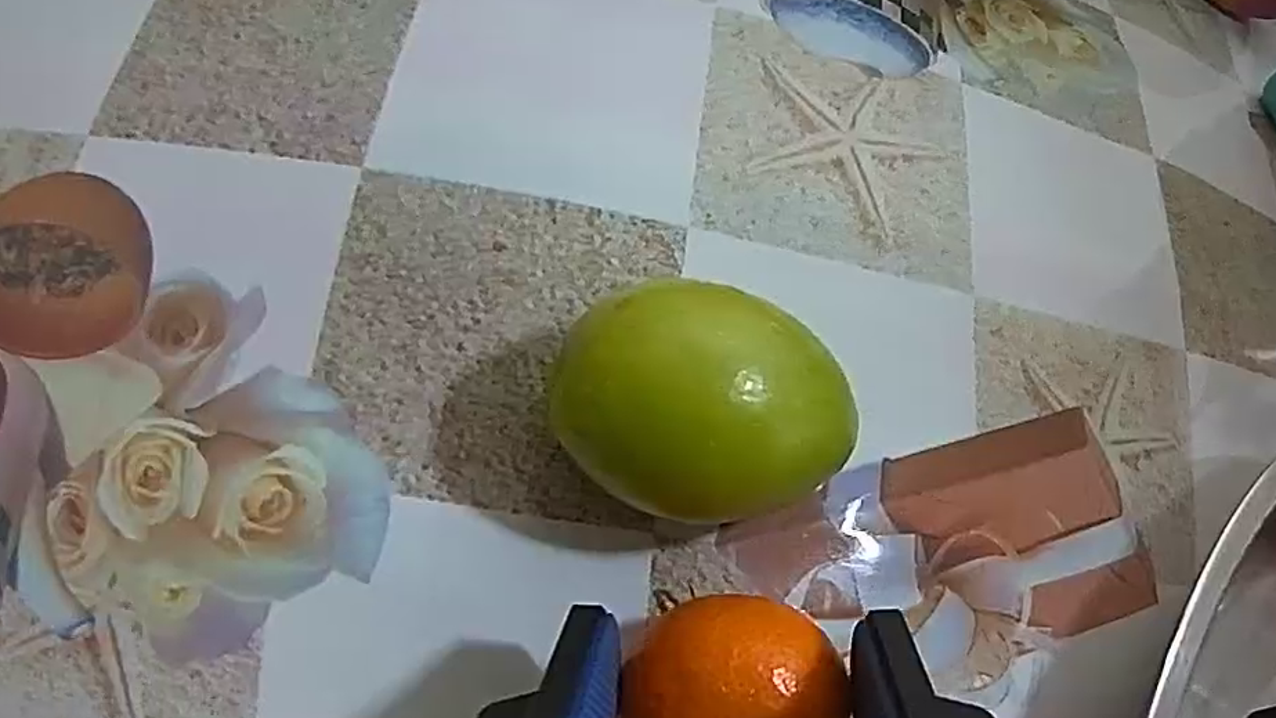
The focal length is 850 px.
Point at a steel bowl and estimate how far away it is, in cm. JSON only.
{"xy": [1267, 627], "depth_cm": 18.5}
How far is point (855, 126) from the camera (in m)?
0.189
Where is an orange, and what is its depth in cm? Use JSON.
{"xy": [737, 689], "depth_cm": 11.4}
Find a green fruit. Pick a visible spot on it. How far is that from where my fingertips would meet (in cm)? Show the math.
Where the fingertips would meet: at (724, 626), depth ≈ 13.1 cm
Green fruit: at (698, 401), depth ≈ 12.5 cm
Ahead = object depth - fingertip depth = 12.5 - 13.1 = -0.6 cm
Right of the fingertips ≈ -0.4 cm
Down from the fingertips ≈ -3.5 cm
Straight-line distance = √(ahead² + right² + down²) = √((-0.6)² + (-0.4)² + (-3.5)²) = 3.6 cm
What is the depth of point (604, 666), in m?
0.110
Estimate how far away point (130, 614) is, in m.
0.119
